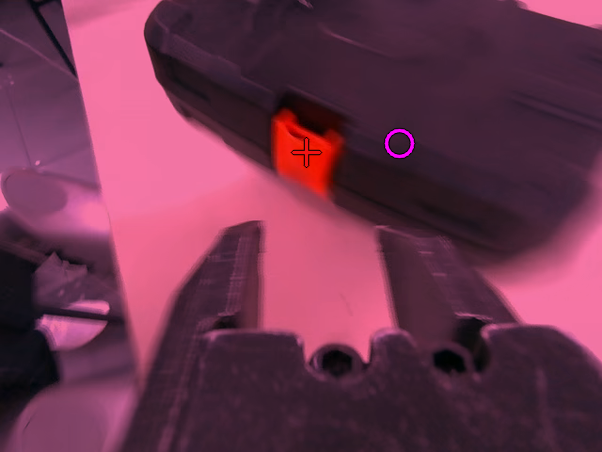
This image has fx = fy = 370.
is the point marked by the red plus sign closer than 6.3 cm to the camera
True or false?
false

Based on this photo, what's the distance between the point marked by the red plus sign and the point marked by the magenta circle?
about 3.7 cm

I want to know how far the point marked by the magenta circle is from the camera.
about 14.2 cm

